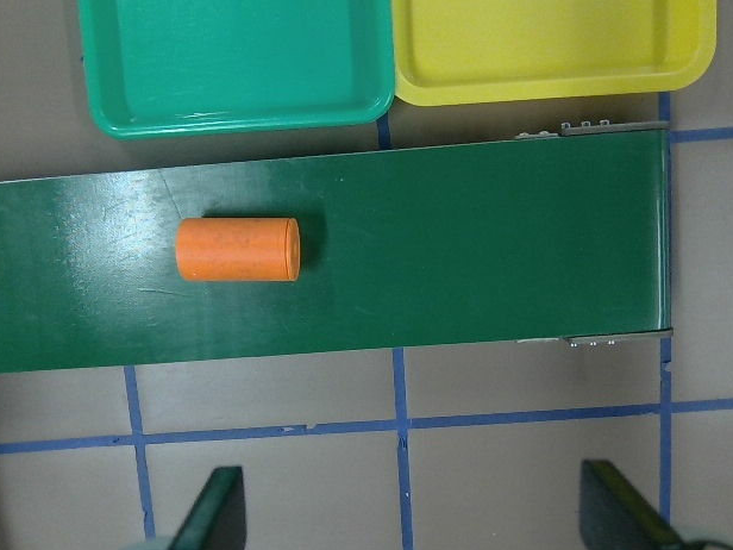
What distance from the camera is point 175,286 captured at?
1.403ft

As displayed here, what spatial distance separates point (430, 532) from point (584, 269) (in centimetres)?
29.0

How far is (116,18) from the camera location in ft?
1.52

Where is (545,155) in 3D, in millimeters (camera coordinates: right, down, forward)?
(131, -88, 405)

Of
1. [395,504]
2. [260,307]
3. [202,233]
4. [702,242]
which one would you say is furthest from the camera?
[395,504]

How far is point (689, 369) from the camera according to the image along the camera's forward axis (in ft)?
1.63

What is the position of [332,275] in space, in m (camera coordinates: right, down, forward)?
(-0.026, 0.000, 0.423)

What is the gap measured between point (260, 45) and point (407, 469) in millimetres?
397

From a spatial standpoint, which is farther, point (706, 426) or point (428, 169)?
point (706, 426)

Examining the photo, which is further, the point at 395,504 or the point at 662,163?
the point at 395,504

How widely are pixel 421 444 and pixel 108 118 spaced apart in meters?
0.39

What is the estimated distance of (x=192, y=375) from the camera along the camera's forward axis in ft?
1.67

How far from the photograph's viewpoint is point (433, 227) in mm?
415

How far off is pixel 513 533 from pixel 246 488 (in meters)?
0.26

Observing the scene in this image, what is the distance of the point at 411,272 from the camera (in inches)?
16.52

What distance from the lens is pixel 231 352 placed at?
1.413 feet

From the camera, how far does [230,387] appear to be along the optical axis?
508mm

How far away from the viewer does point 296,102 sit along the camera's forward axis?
1.533ft

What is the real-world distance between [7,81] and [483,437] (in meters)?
0.52

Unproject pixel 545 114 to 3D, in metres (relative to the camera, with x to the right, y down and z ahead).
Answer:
(0.151, -0.135, 0.468)

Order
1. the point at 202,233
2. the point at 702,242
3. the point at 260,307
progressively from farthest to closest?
the point at 702,242
the point at 260,307
the point at 202,233

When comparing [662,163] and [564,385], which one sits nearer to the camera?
[662,163]

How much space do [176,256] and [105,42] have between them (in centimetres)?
20.5
